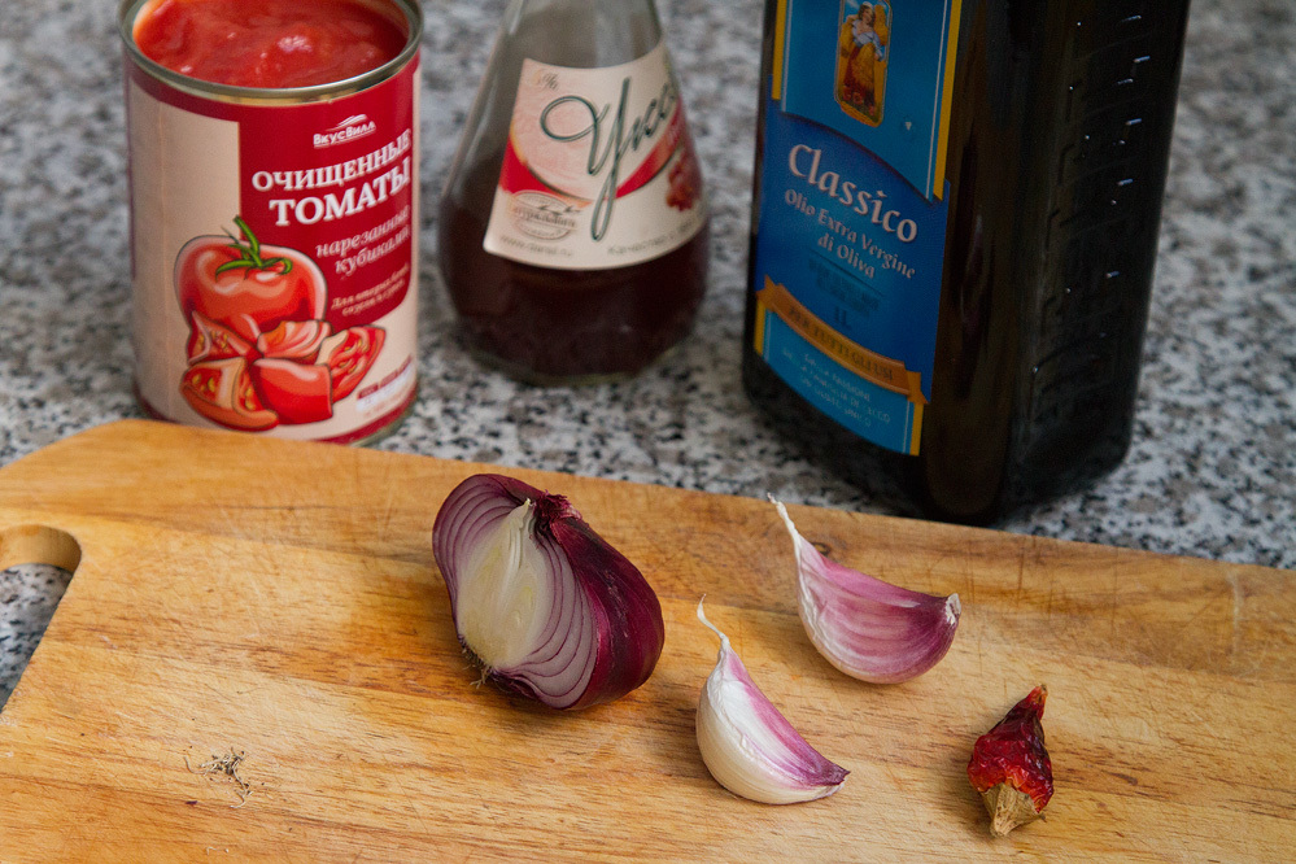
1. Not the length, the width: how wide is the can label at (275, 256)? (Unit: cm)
7.1 centimeters
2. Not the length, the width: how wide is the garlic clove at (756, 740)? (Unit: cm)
2.0 centimeters
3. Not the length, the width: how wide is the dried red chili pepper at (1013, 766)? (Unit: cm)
1.8 centimeters
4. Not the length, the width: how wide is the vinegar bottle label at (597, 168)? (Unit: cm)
6.5 centimeters
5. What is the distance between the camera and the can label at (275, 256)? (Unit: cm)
58.2 centimeters
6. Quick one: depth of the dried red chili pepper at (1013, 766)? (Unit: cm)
51.7 centimeters
